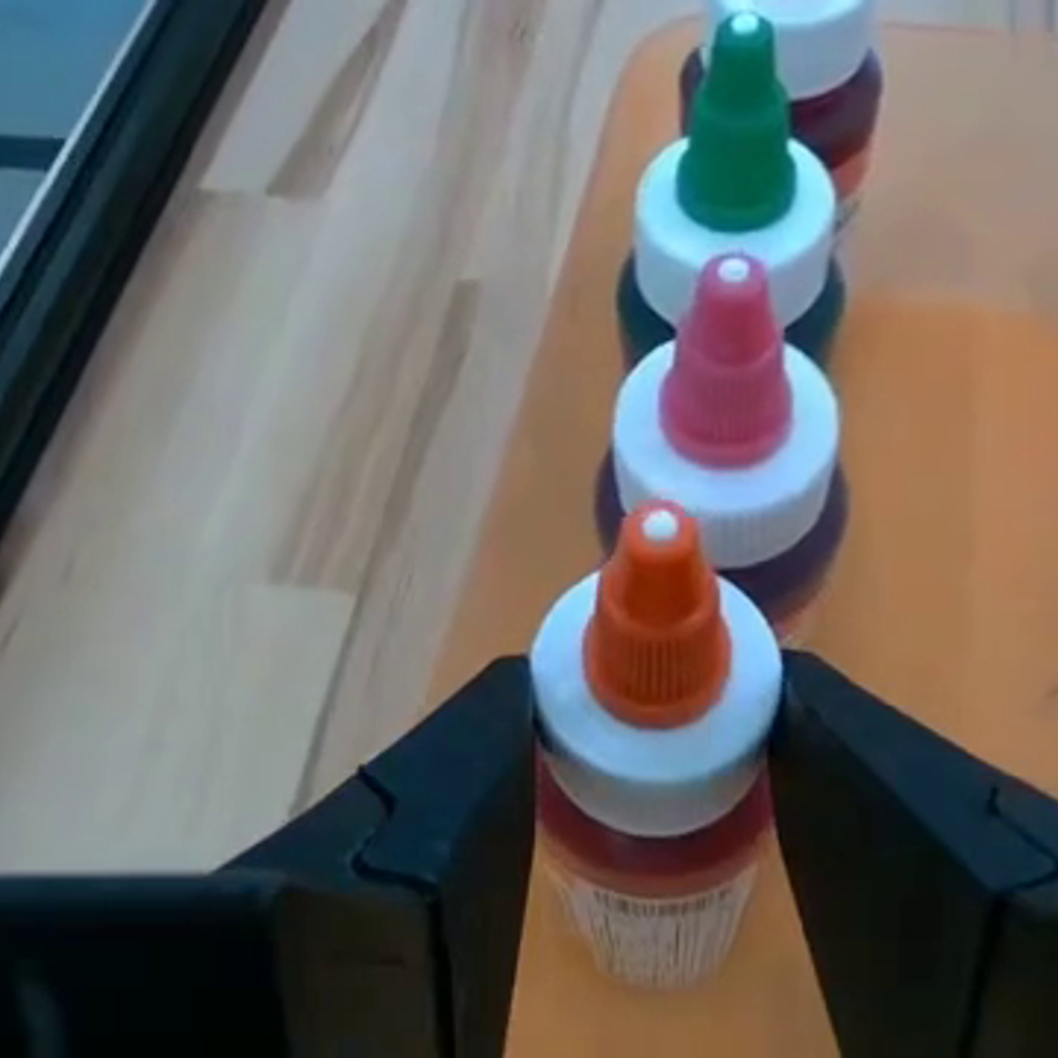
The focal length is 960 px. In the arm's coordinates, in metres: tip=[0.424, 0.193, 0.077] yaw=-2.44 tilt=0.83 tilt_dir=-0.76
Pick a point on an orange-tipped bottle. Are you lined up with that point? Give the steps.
Orange-tipped bottle: pixel (656, 659)
Where the gripper would land if lowered straight down: (661, 704)
Offset right in the image ≈ 0.001 m
Offset up in the image ≈ -0.002 m
Image right, in the arm's axes = (cos(yaw), sin(yaw)) = (cos(-2.44), sin(-2.44)) = (-0.764, -0.645)
Image up, in the arm's axes = (-sin(yaw), cos(yaw)) = (0.645, -0.764)
Move = offset right × image right + offset up × image up = 0.001 × (-0.764, -0.645) + (-0.002) × (0.645, -0.764) = (-0.002, 0.001) m
Target = tip + move = (0.424, 0.193) + (-0.002, 0.001) = (0.422, 0.194) m
Distance to move = √((-0.002)² + 0.001²) = 0.002 m
Lined up (within 0.02 m)? 0.002 < 0.02, so yes
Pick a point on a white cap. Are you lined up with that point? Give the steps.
White cap: pixel (656, 780)
Where the gripper would land if lowered straight down: (661, 704)
Offset right in the image ≈ 0.000 m
Offset up in the image ≈ -0.011 m
Image right, in the arm's axes = (cos(yaw), sin(yaw)) = (cos(-2.44), sin(-2.44)) = (-0.764, -0.645)
Image up, in the arm's axes = (-sin(yaw), cos(yaw)) = (0.645, -0.764)
Move = offset right × image right + offset up × image up = 0.000 × (-0.764, -0.645) + (-0.011) × (0.645, -0.764) = (-0.007, 0.008) m
Target = tip + move = (0.424, 0.193) + (-0.007, 0.008) = (0.417, 0.201) m
Distance to move = √((-0.007)² + 0.008²) = 0.011 m
Lined up (within 0.02 m)? 0.011 < 0.02, so yes
